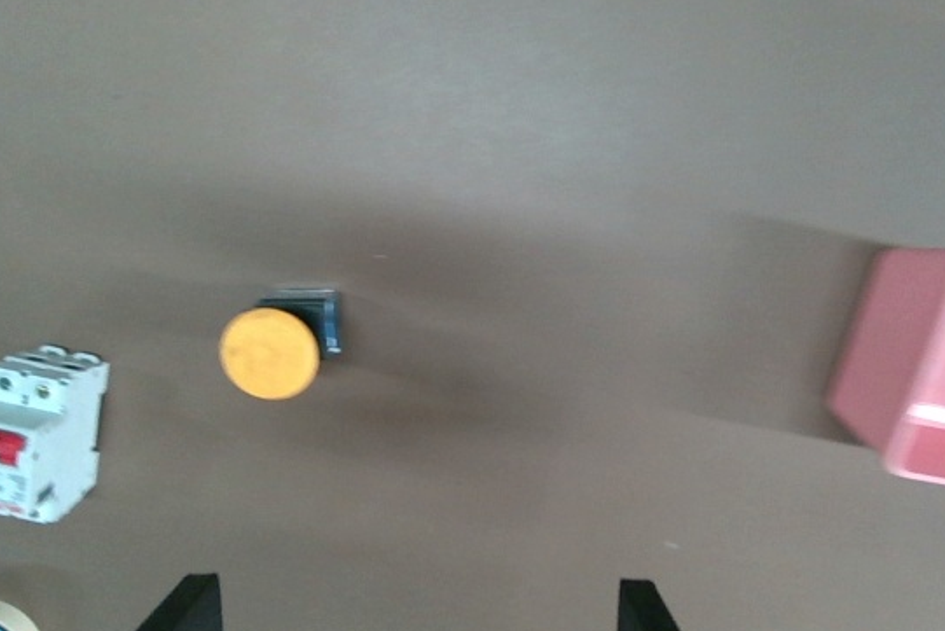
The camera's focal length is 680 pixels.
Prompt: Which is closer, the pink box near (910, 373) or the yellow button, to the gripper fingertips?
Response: The yellow button

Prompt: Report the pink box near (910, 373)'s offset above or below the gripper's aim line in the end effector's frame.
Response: Up 31 mm

